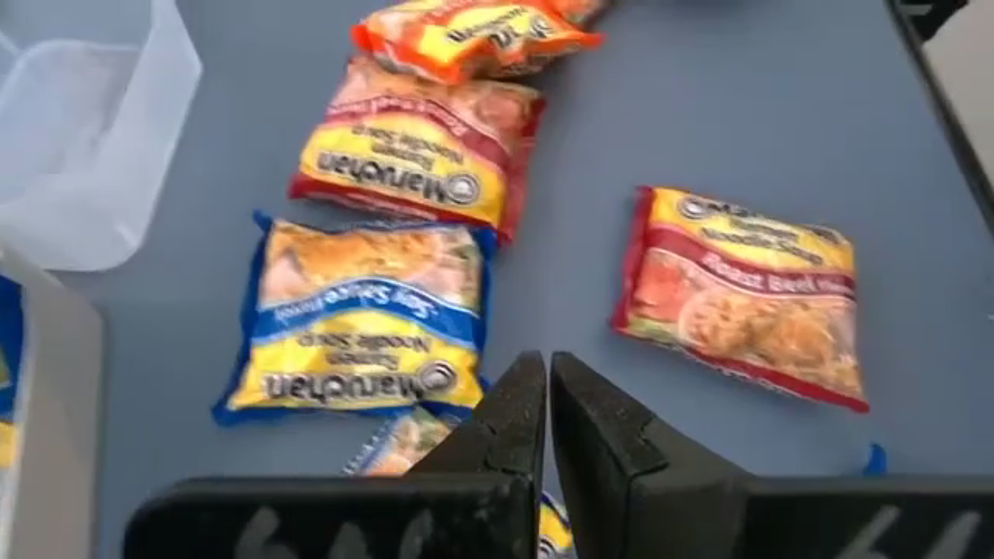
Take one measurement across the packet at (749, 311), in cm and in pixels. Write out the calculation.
Physical span ≈ 9.2 cm
Edge pixels: (733, 374), (773, 221)
Apparent span = √((773 − 733)² + (374 − 221)²) = 158 px
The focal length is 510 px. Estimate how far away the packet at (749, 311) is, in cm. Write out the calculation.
Distance = focal length × physical span ÷ apparent span = 510 × 9.2 ÷ 158 = 29.7 cm
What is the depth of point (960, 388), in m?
0.30
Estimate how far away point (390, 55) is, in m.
0.32
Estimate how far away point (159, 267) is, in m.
0.30
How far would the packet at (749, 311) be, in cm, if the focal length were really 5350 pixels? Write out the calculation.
Distance = focal length × physical span ÷ apparent span = 5350 × 9.2 ÷ 158 = 311.5 cm
